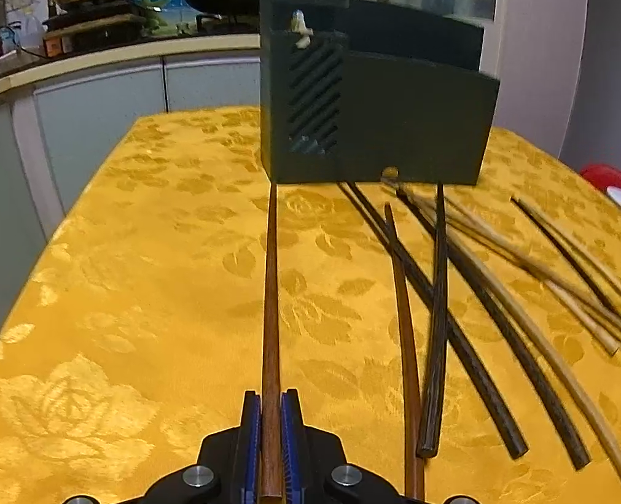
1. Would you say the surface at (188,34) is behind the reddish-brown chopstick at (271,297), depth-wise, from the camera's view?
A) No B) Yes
B
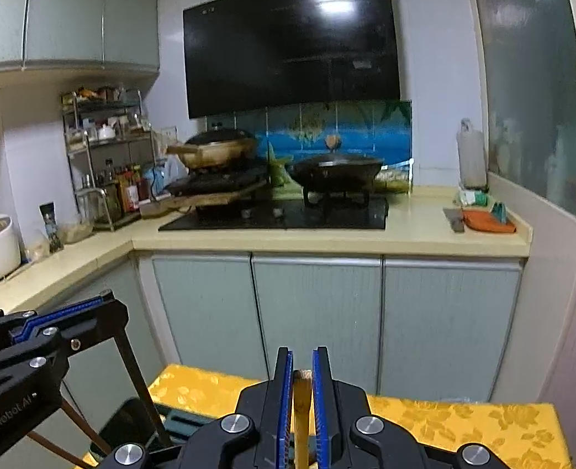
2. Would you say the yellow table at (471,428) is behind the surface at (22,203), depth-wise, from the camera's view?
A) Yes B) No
B
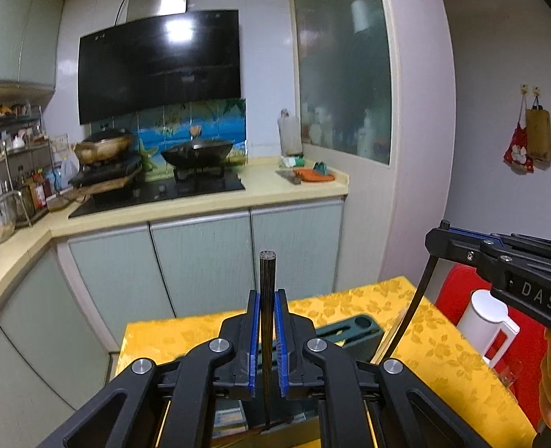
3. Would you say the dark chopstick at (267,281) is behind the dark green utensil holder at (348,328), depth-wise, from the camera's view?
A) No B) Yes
A
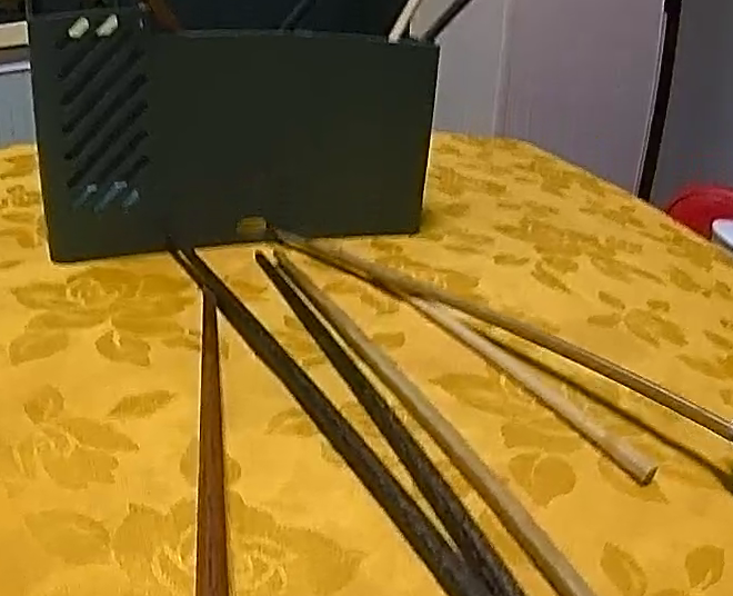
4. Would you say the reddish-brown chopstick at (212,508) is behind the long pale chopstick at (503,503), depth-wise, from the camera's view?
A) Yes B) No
B
